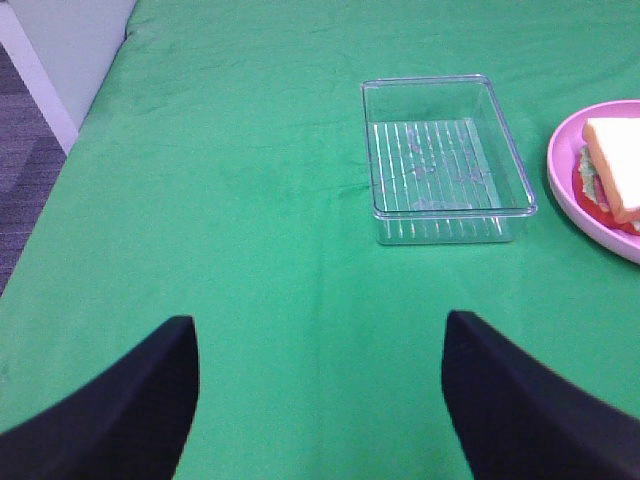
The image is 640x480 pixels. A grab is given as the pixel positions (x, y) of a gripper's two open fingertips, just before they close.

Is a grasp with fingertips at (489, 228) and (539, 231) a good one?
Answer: No

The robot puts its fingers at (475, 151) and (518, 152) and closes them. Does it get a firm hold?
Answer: Yes

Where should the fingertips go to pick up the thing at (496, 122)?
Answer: [[474, 160], [524, 159]]

